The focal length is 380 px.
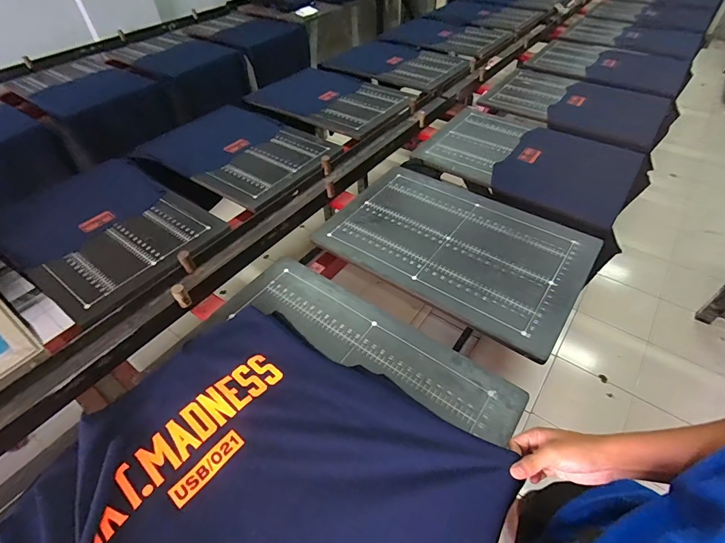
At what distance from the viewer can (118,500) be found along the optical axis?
55.8cm

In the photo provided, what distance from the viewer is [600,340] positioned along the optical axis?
6.084 feet

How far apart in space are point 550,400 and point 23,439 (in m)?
1.72

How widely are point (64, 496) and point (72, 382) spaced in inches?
8.56

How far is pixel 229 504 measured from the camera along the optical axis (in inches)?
22.02

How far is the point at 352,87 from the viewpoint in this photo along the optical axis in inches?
69.96

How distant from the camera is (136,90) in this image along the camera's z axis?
201.2 cm

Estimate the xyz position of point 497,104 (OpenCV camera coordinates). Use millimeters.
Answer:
(550, -678, 1525)

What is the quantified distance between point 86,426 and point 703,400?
2.31 metres

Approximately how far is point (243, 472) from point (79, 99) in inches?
84.41

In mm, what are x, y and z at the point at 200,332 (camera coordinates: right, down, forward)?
(-332, 125, 769)

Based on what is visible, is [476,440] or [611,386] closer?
[476,440]

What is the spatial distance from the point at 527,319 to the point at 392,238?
37.4 centimetres

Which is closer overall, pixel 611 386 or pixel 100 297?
pixel 100 297

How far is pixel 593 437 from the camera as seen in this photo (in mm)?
480

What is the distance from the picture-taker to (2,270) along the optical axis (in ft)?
5.02

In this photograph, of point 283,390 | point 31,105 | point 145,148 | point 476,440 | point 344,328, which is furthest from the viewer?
point 31,105

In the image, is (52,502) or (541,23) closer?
(52,502)

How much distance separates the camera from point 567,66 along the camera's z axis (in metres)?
1.93

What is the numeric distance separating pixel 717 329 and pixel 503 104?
1.49 m

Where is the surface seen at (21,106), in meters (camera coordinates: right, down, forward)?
(-1.652, -0.800, 1.823)

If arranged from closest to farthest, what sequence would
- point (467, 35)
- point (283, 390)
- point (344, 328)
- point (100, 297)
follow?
point (283, 390), point (344, 328), point (100, 297), point (467, 35)

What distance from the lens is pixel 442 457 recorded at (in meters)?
0.53
